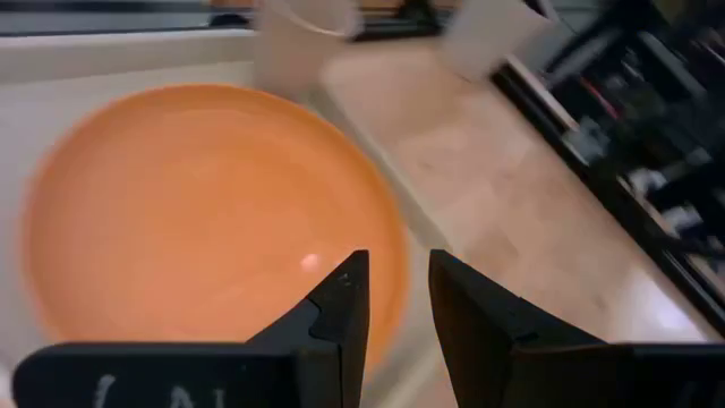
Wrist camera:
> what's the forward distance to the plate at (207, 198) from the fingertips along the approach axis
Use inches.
7.0 in
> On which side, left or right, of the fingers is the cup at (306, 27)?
Left
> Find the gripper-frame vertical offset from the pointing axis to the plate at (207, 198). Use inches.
Down by 1.5 in
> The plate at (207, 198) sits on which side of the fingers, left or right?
Left
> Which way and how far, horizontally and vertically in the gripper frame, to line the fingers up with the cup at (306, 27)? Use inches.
Left by 2.3 in / up by 3.5 in
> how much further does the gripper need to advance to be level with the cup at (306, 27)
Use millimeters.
220 mm
